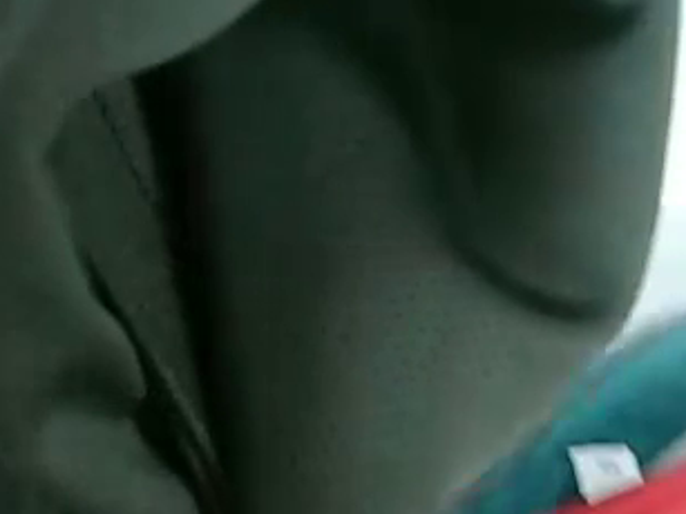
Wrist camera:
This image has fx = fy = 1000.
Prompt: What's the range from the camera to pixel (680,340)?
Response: 24.9 cm.

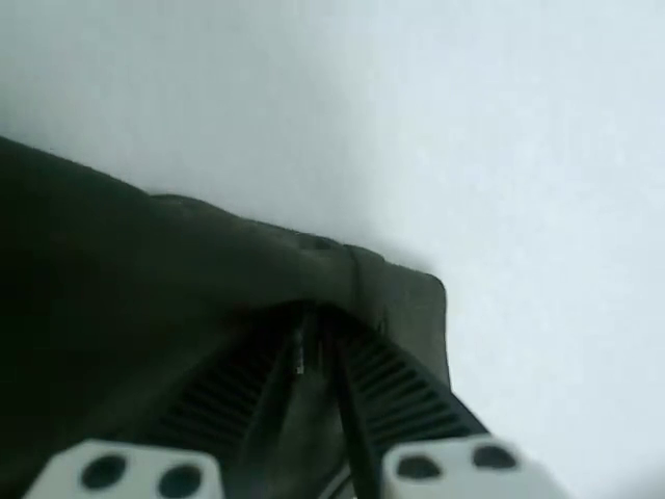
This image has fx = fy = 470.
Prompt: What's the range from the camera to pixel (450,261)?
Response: 11.8 cm.

